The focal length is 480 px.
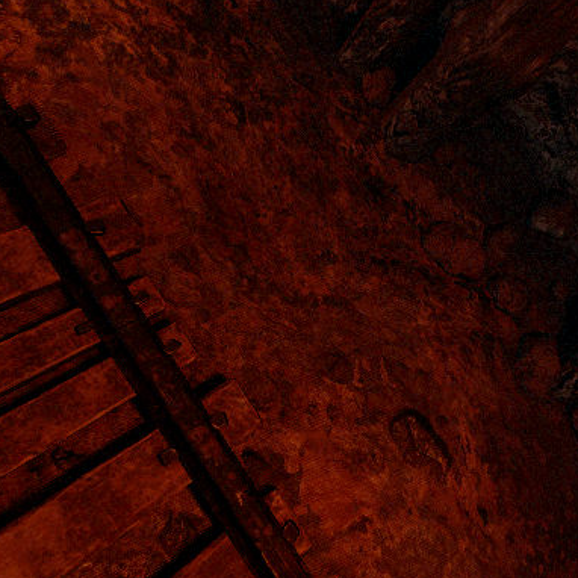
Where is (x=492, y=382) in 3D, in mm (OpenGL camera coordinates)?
(1021, -468, -2327)

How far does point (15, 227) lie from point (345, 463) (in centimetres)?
143

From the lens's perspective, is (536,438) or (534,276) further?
(534,276)

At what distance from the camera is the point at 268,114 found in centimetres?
216

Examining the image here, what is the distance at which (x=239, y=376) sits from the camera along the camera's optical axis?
189 centimetres

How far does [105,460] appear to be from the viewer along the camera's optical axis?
4.85 feet

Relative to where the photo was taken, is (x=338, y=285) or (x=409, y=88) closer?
(x=338, y=285)

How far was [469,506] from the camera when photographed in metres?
1.95

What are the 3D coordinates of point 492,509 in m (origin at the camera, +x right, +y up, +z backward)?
(0.90, -0.97, -2.01)

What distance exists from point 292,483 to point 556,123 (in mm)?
2603

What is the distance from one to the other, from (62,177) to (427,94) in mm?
1601

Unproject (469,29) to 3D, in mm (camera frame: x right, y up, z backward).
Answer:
(757, 1070, -2038)

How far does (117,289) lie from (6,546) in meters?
0.76

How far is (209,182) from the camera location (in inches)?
77.8

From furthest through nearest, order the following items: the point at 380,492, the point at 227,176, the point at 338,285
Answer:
the point at 338,285 → the point at 227,176 → the point at 380,492

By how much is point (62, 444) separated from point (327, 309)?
1136 millimetres

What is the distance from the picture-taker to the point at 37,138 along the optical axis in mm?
1703

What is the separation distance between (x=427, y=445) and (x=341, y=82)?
1832mm

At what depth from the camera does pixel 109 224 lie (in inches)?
67.2

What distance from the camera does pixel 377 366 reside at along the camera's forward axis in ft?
6.80

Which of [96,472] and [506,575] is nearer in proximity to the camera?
[96,472]

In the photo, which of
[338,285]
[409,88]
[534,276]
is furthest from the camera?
[534,276]

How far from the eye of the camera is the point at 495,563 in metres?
1.89
